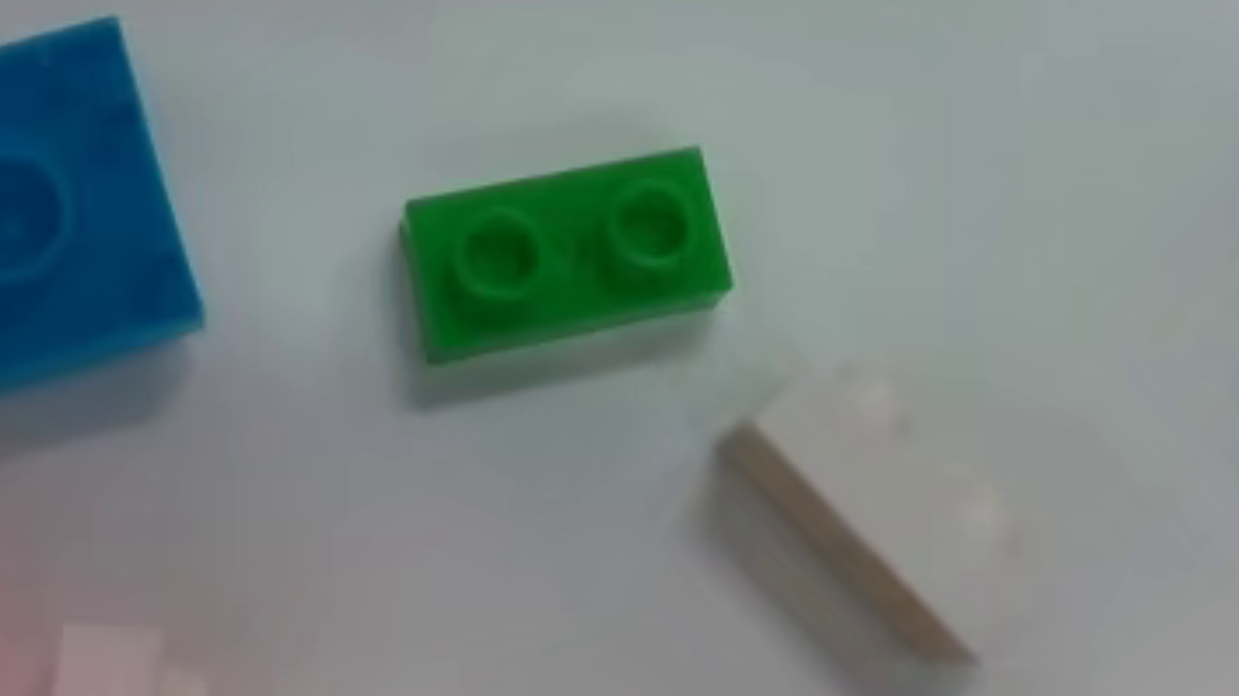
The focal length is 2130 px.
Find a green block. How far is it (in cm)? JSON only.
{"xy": [568, 257], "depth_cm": 21.4}
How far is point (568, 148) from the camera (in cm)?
22.5
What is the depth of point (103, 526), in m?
0.209
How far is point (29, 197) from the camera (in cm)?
20.7
